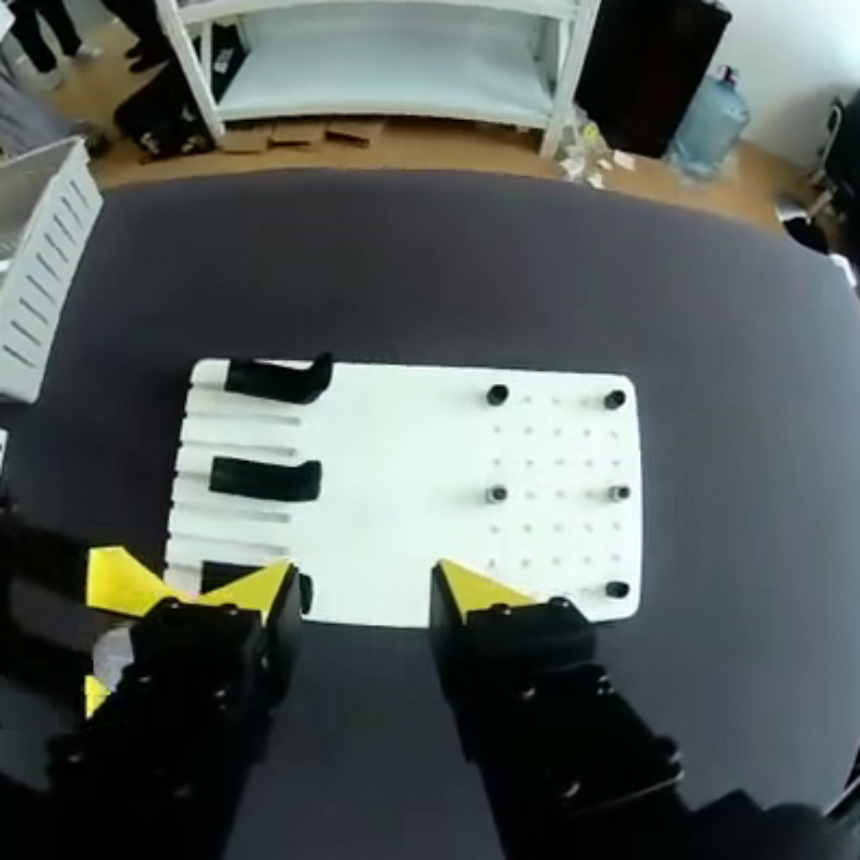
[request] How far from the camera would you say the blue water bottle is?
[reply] 98.4 cm
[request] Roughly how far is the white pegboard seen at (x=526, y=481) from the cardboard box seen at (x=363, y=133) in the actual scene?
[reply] 138.8 cm
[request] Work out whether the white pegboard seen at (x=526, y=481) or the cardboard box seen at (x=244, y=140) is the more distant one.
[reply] the cardboard box
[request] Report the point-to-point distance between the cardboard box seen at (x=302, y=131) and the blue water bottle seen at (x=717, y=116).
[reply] 141.4 cm
